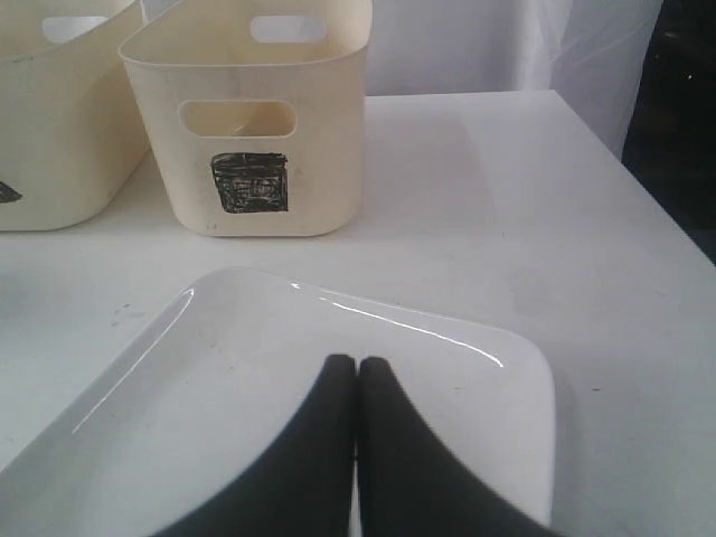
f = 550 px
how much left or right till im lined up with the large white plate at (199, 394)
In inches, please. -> 4 left
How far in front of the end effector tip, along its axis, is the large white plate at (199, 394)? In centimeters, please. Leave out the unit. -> 18
